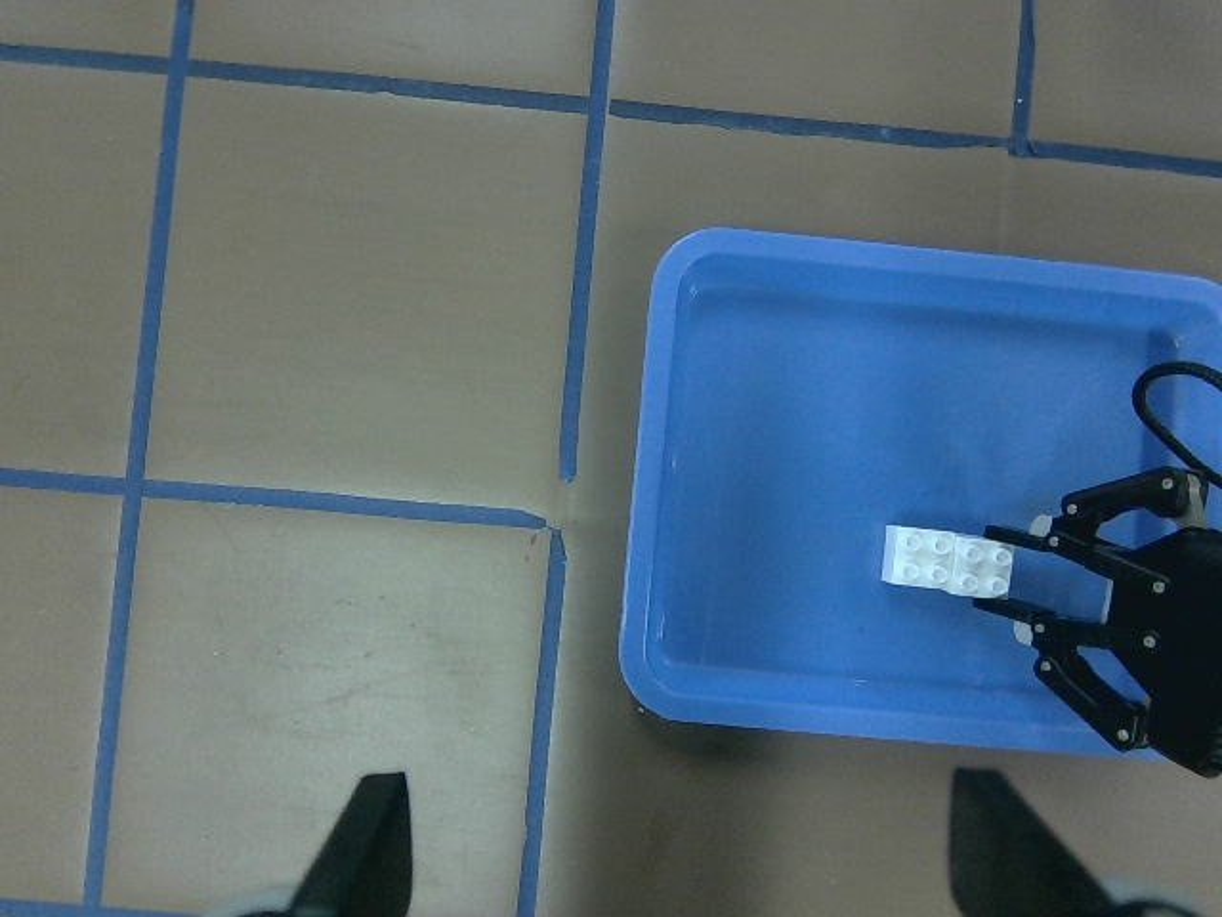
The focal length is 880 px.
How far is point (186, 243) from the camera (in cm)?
50.4
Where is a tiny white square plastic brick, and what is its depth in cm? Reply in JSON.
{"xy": [927, 558], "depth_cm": 48.8}
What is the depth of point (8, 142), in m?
0.50
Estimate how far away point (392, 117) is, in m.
0.51
